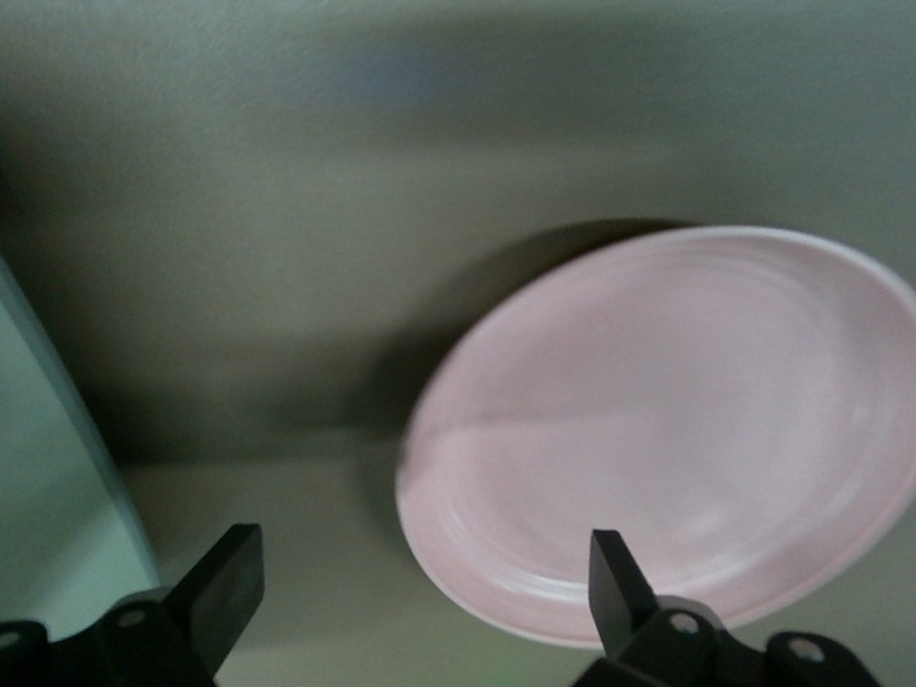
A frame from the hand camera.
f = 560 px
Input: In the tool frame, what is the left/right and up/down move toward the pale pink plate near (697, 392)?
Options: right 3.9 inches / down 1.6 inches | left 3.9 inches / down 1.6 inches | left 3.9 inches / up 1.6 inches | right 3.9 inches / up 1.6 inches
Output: right 3.9 inches / up 1.6 inches
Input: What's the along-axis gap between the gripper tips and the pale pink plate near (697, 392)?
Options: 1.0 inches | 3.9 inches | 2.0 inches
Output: 2.0 inches
